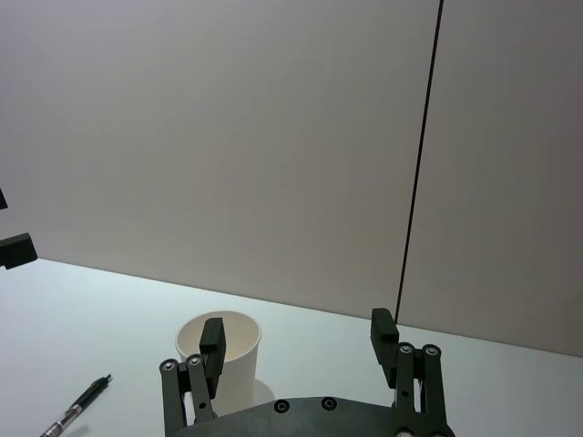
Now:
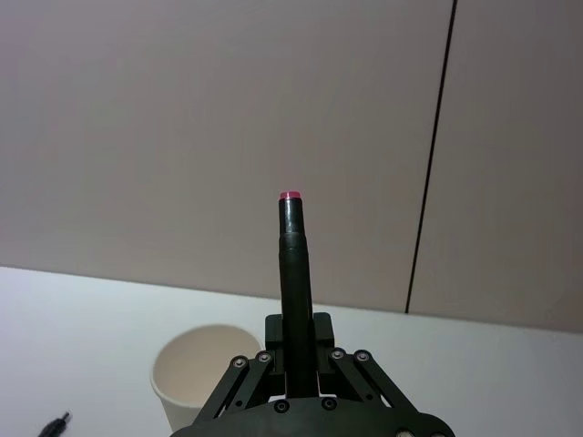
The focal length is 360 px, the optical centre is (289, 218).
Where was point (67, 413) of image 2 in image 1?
[110, 375]
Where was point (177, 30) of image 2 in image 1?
[215, 80]
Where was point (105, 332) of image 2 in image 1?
[140, 318]
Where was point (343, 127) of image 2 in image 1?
[343, 161]
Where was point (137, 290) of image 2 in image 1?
[168, 287]
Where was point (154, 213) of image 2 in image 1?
[187, 223]
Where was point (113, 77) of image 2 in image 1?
[163, 114]
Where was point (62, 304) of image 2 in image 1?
[107, 293]
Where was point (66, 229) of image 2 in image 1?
[115, 233]
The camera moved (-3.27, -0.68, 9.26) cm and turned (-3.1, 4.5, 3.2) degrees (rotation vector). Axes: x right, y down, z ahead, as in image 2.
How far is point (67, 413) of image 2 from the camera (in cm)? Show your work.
Same point in image 1: (110, 375)
Lens distortion: small
Without the rotation = (110, 375) rotated by (3.1, -4.5, -3.2) degrees = (87, 369)
Parallax in y = 369 - 413 = -44 px
Pixels from centre = 369 - 218 = 151 px
Depth = (focal length × move down - pixels from centre × move ahead) / parallax = (360 × (-0.68) - 151 × 9.26) / (-44) = (-244.8 - 1398.26) / (-44) = -1643.06 / (-44) = 37.3 cm
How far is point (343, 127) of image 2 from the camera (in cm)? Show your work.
Same point in image 1: (343, 161)
Lens distortion: small
Without the rotation = (343, 161) rotated by (3.1, -4.5, -3.2) degrees = (311, 139)
Parallax in x = 311 - 343 = -32 px
Pixels from centre = 311 - 289 = 22 px
Depth = (focal length × move right - pixels from centre × move ahead) / parallax = (360 × (-3.27) - 22 × 9.26) / (-32) = (-1177.2 - 203.72) / (-32) = -1380.92 / (-32) = 43.2 cm
